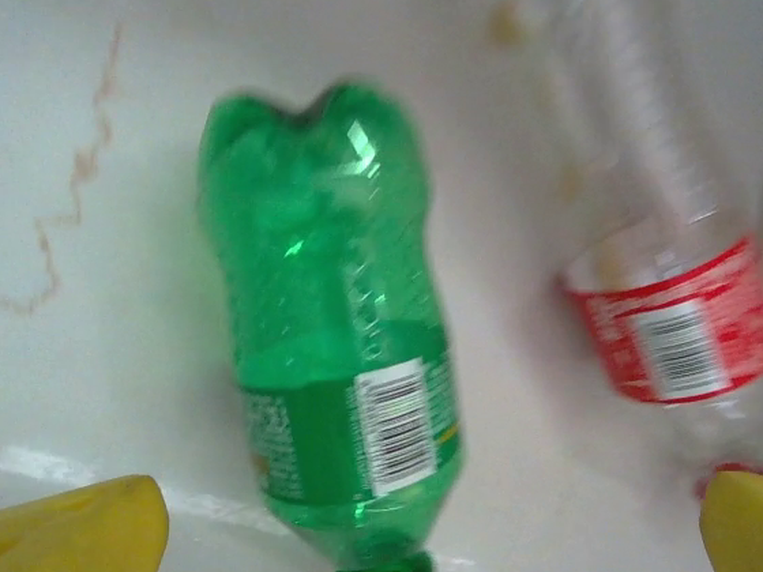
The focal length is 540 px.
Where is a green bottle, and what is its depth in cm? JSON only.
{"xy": [339, 373], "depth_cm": 12.7}
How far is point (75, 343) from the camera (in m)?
0.157
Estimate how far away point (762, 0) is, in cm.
23.2
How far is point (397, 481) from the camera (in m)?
0.133
